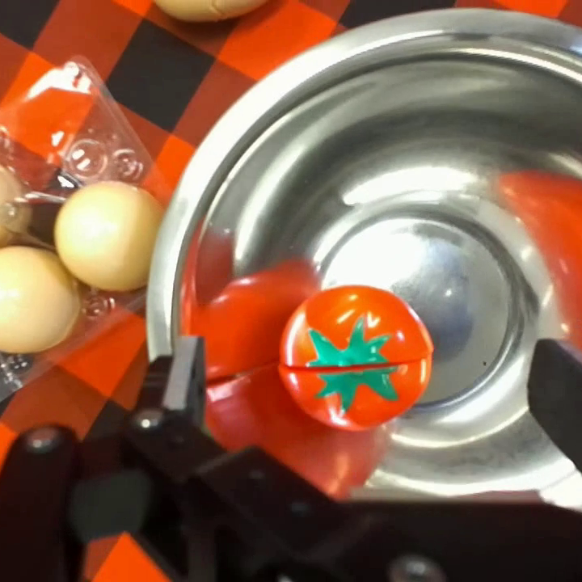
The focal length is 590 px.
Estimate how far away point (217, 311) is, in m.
0.220
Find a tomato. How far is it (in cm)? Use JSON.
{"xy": [355, 369], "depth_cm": 20.1}
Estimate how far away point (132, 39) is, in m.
0.281
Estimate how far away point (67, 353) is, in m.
0.263
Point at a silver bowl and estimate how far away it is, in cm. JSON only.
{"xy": [366, 164], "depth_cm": 23.6}
